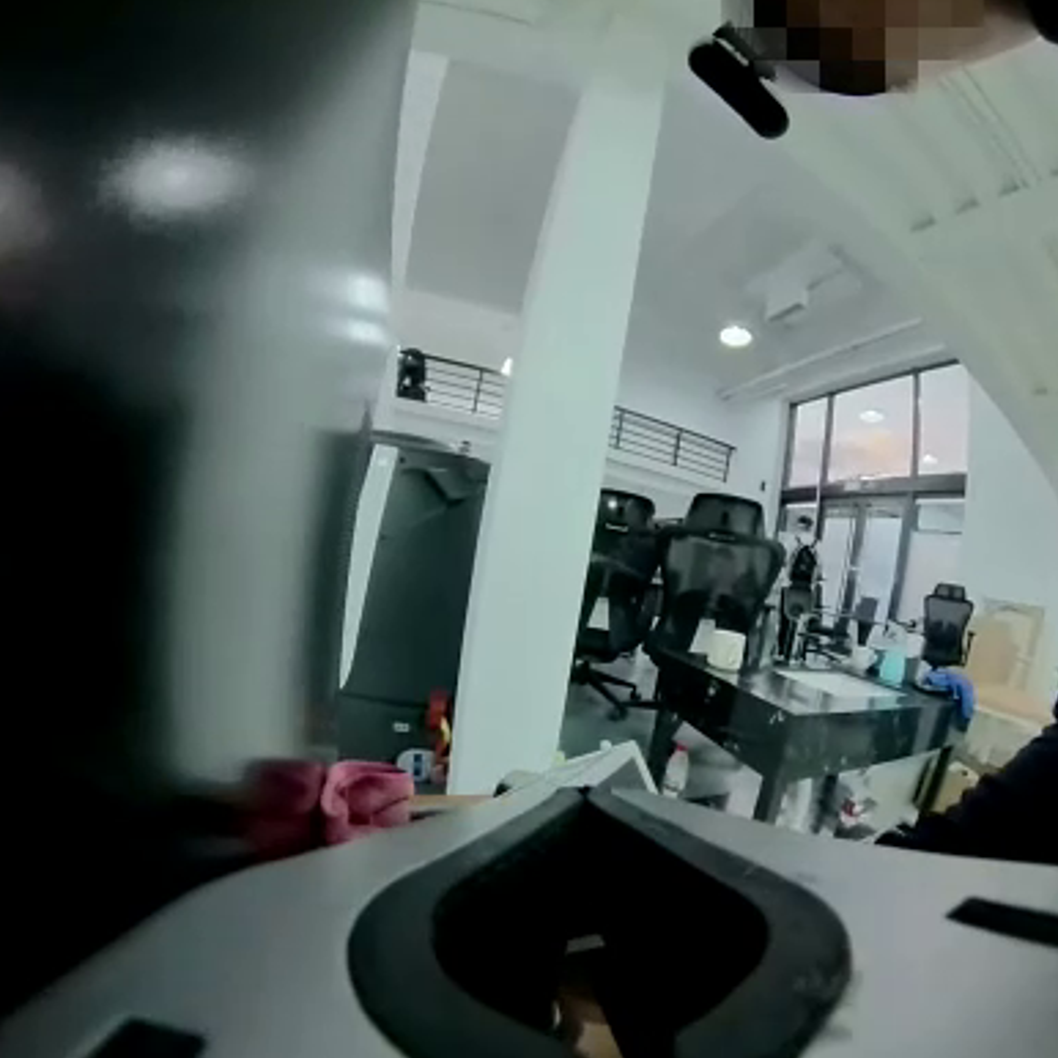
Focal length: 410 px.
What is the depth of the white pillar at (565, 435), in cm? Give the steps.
True size ≈ 22.0 cm
Opposite edges: (504, 425), (607, 442)
Size in the image = √((607 − 504)² + (442 − 425)²) = 104 px
Distance from the camera = focal length × true size / size in the image = 410 × 22.0 / 104 = 86.7 cm
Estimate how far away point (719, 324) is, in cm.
577.8
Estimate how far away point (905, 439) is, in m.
4.770
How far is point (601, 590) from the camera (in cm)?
200.8
